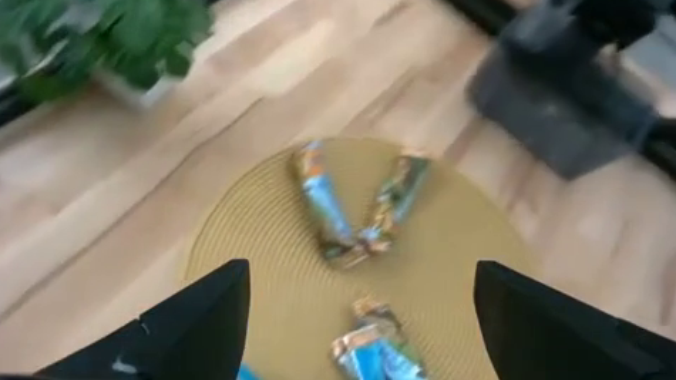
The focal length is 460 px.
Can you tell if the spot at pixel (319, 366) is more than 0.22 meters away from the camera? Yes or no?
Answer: yes
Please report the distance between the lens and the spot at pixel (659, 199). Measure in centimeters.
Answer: 60.2 centimeters
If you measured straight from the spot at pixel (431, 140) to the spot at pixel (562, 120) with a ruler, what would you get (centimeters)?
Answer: 16.0 centimeters
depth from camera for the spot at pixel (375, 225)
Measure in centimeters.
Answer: 44.9 centimeters
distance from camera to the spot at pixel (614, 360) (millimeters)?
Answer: 63 millimeters
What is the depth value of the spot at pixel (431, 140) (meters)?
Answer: 0.533 meters
